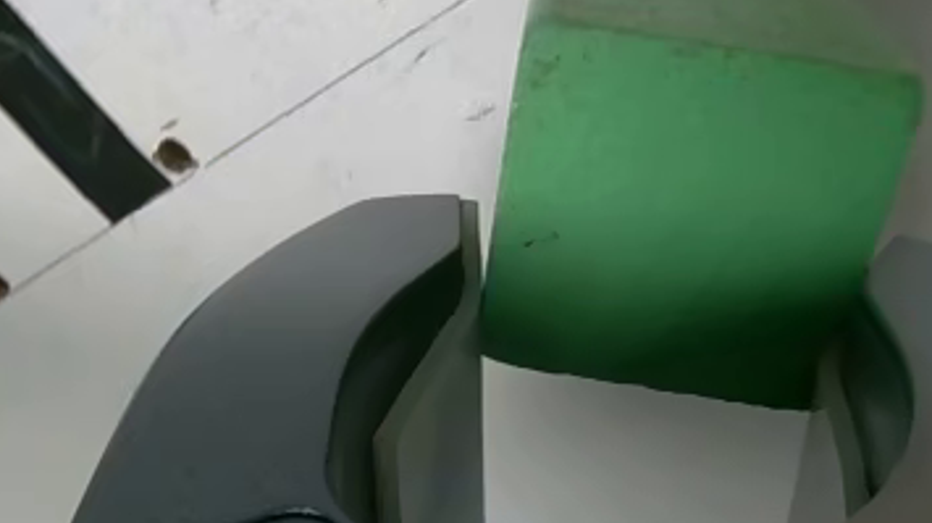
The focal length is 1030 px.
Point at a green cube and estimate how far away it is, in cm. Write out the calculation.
Position in the image: (712, 119)
Endpoints: (507, 149), (885, 210)
Size in the image = sqrt((885 - 507)^2 + (210 - 149)^2) = 383 px
True size: about 3.6 cm
Distance = focal length * true size / size in the image = 1030 * 3.6 / 383 = 9.7 cm
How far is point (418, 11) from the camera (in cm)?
19.6
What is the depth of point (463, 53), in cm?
20.0
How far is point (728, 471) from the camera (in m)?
0.248
